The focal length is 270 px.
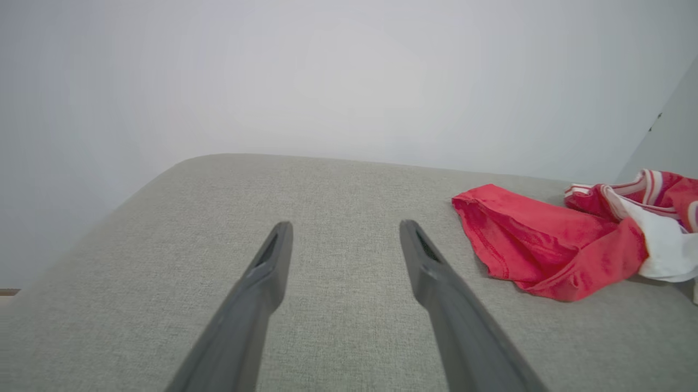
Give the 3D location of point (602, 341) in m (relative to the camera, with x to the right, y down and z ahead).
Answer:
(0.215, 0.128, 0.215)

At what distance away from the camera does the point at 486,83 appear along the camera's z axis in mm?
560

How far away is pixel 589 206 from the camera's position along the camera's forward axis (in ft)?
1.114

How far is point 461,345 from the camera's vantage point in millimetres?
61

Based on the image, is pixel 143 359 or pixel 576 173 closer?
pixel 143 359

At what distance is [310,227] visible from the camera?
1.025 ft

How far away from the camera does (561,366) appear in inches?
7.85

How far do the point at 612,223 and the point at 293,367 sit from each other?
389mm

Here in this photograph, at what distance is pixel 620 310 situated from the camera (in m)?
0.238

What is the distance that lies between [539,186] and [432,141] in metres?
0.245

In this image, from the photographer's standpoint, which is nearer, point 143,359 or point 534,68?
point 143,359

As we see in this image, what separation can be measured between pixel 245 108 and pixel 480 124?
1.726ft

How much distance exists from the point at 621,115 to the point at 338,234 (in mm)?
739

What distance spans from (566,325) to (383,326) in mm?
160

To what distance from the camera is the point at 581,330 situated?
0.222 meters

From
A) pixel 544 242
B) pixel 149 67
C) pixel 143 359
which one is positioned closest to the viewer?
pixel 143 359

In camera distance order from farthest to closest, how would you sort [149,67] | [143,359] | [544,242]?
[149,67]
[544,242]
[143,359]

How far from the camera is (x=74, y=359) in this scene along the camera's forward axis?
0.188 meters

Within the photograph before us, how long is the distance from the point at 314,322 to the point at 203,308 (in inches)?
3.75

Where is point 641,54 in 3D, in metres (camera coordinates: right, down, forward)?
(0.616, -0.284, 0.522)

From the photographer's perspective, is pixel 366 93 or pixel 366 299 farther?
pixel 366 93

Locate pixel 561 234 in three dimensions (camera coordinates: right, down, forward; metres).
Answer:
(0.231, 0.049, 0.284)

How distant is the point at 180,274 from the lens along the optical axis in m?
0.253
